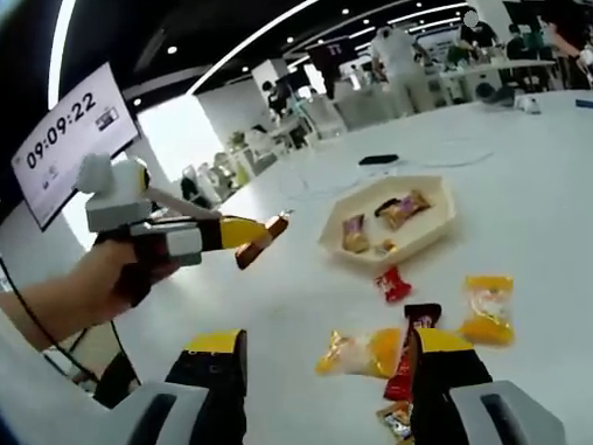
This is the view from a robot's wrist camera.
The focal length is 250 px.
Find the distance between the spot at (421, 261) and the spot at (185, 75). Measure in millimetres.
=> 5231 millimetres
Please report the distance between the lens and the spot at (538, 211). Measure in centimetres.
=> 20.3 centimetres
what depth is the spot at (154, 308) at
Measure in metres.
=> 0.503 metres
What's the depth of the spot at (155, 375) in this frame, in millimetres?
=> 298 millimetres
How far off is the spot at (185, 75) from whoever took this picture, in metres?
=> 3.887 metres
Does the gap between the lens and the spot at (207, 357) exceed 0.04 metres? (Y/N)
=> Y
